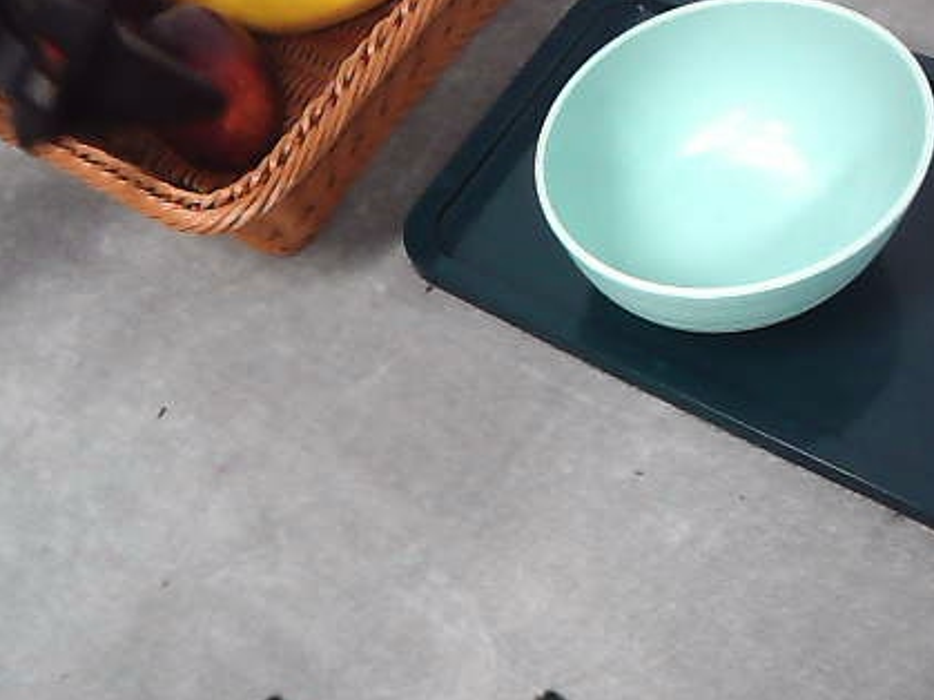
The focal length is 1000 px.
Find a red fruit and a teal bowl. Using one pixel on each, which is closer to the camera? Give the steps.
Red fruit: pixel (215, 45), depth ≈ 40.7 cm
Teal bowl: pixel (734, 157), depth ≈ 37.0 cm
Depths: 37.0 < 40.7
Closer: teal bowl
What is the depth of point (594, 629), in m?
0.326
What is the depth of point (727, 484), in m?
0.334
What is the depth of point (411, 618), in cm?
34.6
